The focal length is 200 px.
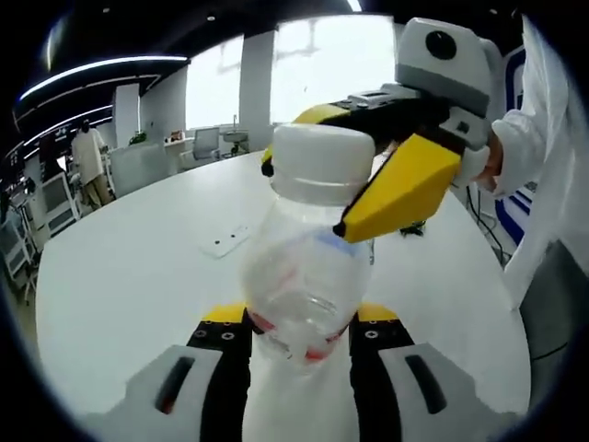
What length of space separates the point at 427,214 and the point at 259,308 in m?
0.080

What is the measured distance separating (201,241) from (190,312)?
0.157m

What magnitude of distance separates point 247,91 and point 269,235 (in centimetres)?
333.1

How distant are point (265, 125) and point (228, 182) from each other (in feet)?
8.126

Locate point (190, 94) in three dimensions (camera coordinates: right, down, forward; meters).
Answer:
(-2.416, -2.746, 3.104)

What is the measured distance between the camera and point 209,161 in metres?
2.598

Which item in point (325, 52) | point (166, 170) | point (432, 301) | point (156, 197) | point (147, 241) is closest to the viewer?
point (432, 301)

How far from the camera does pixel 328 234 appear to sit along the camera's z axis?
66 millimetres

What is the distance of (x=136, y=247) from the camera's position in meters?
0.282

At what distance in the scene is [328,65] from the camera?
197.1 centimetres

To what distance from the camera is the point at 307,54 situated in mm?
1986

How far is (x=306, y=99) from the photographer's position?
233.0cm

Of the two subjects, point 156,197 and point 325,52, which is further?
point 325,52

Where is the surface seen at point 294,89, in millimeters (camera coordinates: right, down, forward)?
(-95, -1842, 2321)

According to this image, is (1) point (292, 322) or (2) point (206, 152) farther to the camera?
(2) point (206, 152)

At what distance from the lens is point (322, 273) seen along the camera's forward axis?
0.231 ft

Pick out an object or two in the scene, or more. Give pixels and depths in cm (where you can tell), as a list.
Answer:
- white cap (320, 164): 5.3 cm
- clear plastic water bottle (304, 275)
- white table (139, 275): 22.4 cm

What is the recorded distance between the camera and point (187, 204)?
1.497 feet
